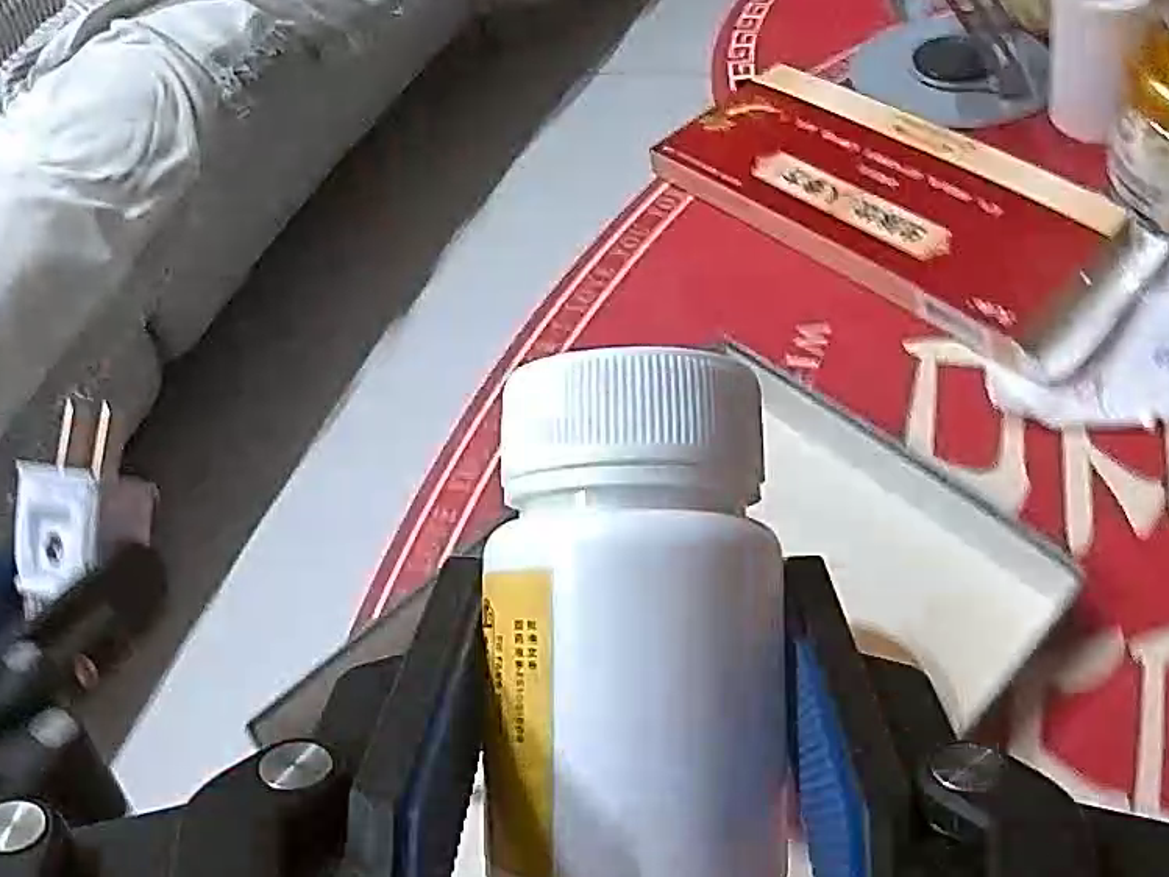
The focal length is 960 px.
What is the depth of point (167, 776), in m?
0.83
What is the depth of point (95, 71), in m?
0.95
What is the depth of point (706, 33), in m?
1.62
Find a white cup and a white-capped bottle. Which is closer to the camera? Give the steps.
White cup: pixel (1096, 13), depth ≈ 49.0 cm
White-capped bottle: pixel (637, 717), depth ≈ 9.1 cm
Compare the depths: 9.1 < 49.0
Closer to the camera: white-capped bottle
